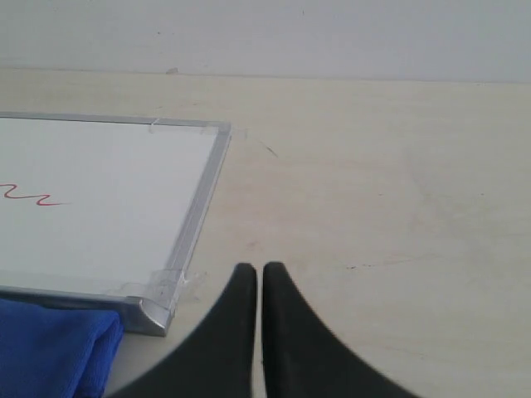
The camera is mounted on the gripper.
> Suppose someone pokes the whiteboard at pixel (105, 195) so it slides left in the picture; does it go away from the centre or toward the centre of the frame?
away from the centre
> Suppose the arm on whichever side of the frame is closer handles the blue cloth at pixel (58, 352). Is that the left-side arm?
yes
